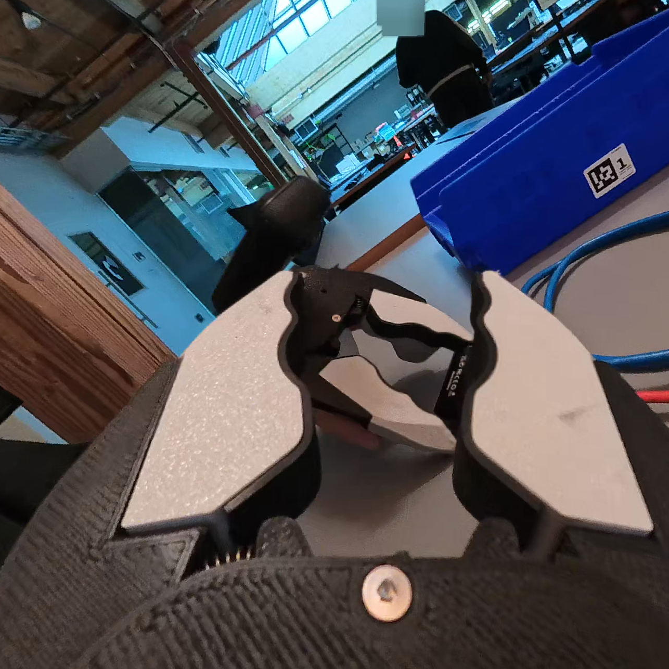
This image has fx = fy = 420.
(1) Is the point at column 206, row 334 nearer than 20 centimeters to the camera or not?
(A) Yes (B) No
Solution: A
